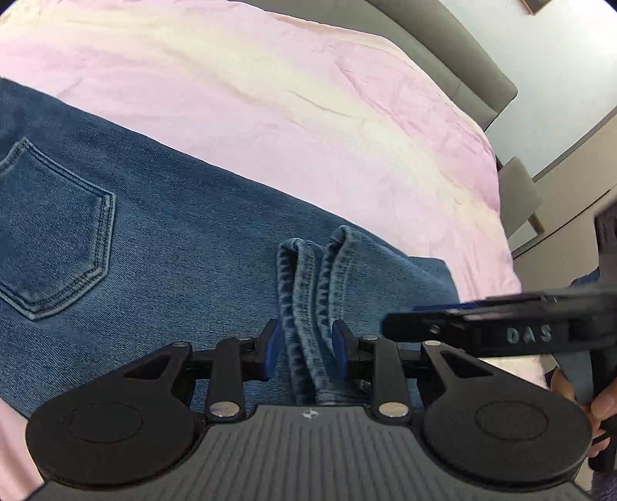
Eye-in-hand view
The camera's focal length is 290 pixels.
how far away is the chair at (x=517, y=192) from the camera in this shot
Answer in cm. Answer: 116.0 cm
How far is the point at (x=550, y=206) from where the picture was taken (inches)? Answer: 56.4 in
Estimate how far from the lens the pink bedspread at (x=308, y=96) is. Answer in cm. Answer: 47.0 cm
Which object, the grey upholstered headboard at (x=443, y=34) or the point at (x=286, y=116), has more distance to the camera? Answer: the grey upholstered headboard at (x=443, y=34)
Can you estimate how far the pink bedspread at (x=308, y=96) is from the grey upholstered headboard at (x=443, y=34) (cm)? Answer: 94.4 cm
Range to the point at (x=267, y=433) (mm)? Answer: 53 mm
